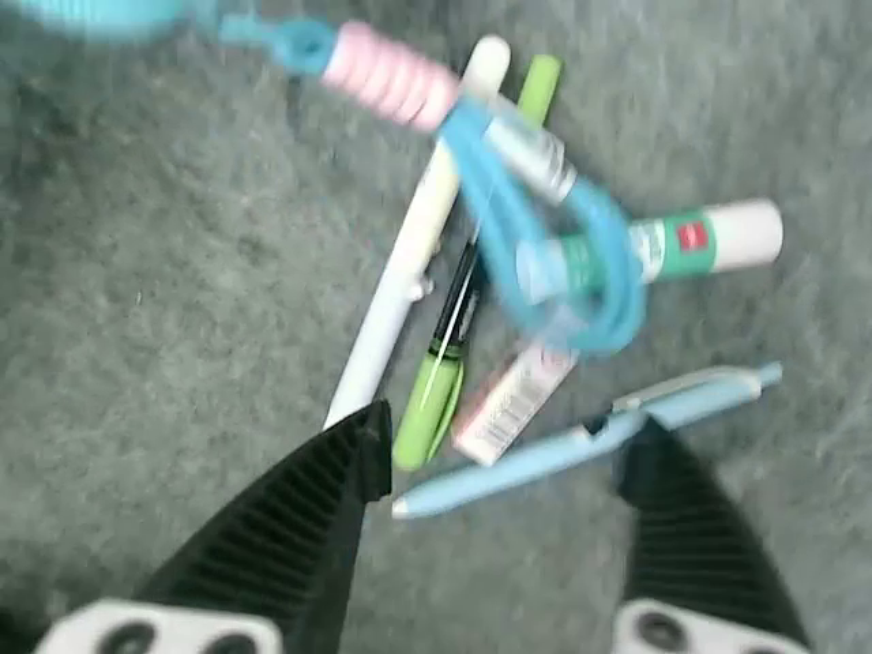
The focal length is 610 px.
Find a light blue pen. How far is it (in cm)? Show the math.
Location: (613, 424)
Endpoints: (392, 508), (779, 364)
Size in pixels = √((779 - 392)² + (508 - 364)²) = 413 px
Physical size ≈ 14.7 cm
Distance from the camera = focal length · physical size / size in pixels = 610 · 14.7 / 413 = 21.7 cm
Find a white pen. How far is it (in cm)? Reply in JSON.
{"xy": [410, 260], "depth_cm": 19.3}
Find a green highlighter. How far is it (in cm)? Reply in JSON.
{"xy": [457, 329], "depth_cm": 20.0}
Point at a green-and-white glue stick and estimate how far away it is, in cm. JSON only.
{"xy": [681, 245], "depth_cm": 19.3}
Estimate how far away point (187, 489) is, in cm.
21.4
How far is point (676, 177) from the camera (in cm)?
20.2
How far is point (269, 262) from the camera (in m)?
0.20
